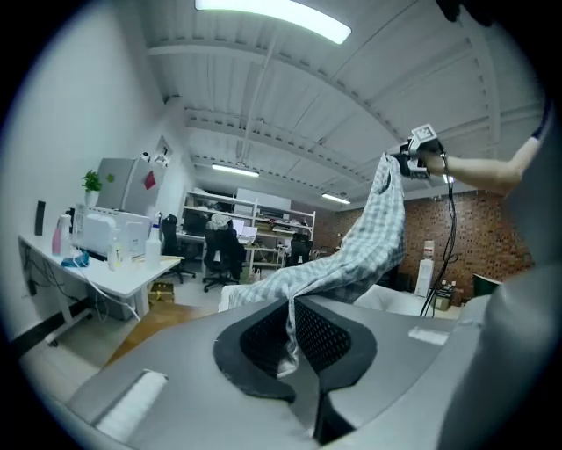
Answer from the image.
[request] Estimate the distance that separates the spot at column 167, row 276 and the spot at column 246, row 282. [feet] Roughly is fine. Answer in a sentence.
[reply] distance from the spot at column 167, row 276 to the spot at column 246, row 282 is roughly 5 feet
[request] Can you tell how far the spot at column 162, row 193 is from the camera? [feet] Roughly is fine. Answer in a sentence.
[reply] From the viewpoint of this photo, the spot at column 162, row 193 is 6 feet away.
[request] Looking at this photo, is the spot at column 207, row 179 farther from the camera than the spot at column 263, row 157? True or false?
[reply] true
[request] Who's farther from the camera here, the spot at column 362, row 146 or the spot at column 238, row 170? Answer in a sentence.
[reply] Ranking the spot at column 362, row 146 and the spot at column 238, row 170 by depth, the farther comes out as the spot at column 238, row 170.
